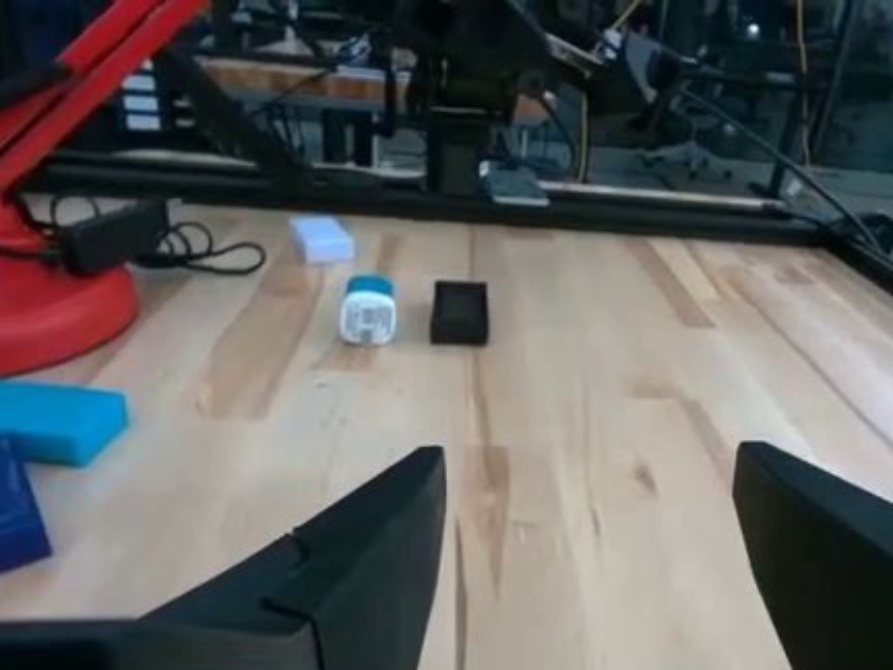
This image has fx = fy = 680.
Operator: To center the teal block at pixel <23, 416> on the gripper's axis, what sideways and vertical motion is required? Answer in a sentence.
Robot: Move the gripper 21.9 centimeters left and 5.7 centimeters down.
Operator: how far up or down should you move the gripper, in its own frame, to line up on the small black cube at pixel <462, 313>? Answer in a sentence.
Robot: You'd move 5.6 centimeters down.
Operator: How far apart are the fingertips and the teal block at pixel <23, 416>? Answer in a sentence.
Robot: I'd put it at 27.0 centimeters.
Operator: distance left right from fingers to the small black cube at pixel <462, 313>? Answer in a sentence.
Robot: It comes to 6.0 centimeters left.
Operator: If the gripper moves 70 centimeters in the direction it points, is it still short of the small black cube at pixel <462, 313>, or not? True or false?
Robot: False
